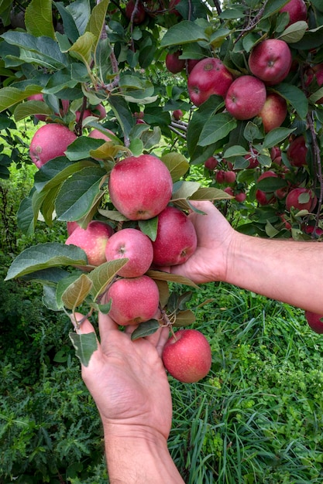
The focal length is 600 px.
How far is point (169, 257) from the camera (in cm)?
81.2
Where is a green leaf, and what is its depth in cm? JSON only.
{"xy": [46, 258], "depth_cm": 71.4}
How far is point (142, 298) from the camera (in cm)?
77.8
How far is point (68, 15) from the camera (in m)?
0.764
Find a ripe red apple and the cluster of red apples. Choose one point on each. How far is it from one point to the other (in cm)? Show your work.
Ripe red apple: at (140, 186), depth ≈ 72.4 cm
Cluster of red apples: at (145, 257), depth ≈ 75.4 cm
Offset in the image plane ≈ 8.6 cm
Depth offset = 75.4 - 72.4 = 3.0 cm
Distance = sqrt(offset in the image plane^2 + depth offset^2) = sqrt(8.6^2 + 3.0^2) = 9.1 cm
